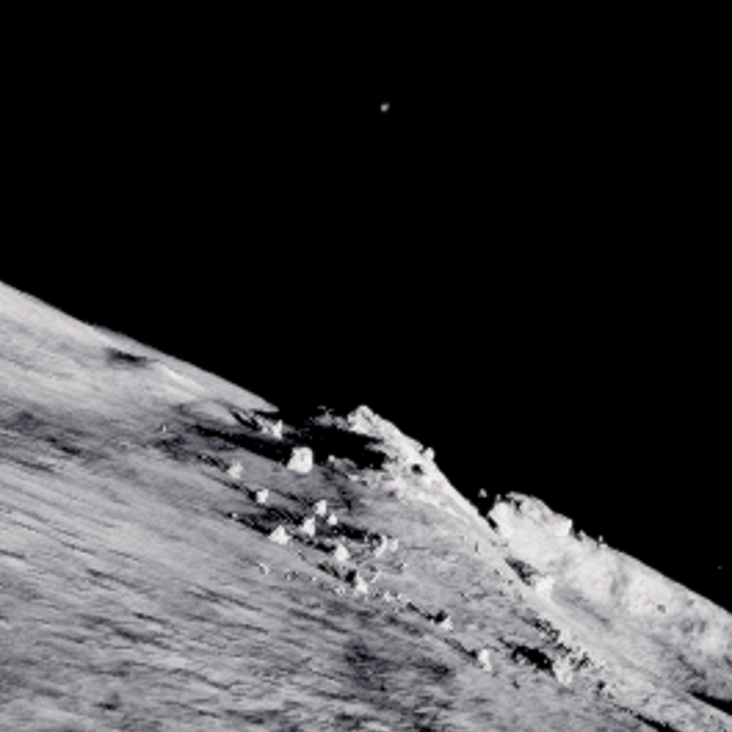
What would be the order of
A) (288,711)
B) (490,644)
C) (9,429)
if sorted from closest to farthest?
1. (288,711)
2. (9,429)
3. (490,644)

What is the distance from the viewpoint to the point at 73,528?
86.0ft

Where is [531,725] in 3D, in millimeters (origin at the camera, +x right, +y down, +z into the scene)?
(6507, 14048, 32571)

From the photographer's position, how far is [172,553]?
31.9 meters

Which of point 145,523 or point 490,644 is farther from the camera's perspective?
point 490,644

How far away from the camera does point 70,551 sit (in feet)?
73.7

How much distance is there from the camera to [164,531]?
37.7 metres

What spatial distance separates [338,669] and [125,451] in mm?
48766

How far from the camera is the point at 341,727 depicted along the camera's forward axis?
18206 mm

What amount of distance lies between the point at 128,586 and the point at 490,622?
158ft

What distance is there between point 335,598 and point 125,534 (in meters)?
14.6

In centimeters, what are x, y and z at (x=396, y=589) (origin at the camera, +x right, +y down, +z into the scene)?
(242, 1582, 6036)

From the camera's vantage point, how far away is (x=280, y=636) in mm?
25347

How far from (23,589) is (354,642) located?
1756 centimetres

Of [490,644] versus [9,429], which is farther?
[490,644]

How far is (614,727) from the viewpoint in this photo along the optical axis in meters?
45.7

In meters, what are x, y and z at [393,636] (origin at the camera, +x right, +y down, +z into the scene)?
(1.43, 12.34, 38.93)

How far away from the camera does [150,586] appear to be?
23.1 meters

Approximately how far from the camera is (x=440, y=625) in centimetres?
5284

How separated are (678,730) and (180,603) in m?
48.8

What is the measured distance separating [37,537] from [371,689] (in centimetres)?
954

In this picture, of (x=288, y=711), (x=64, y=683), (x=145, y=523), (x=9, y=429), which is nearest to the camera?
(x=64, y=683)

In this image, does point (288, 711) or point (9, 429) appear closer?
point (288, 711)
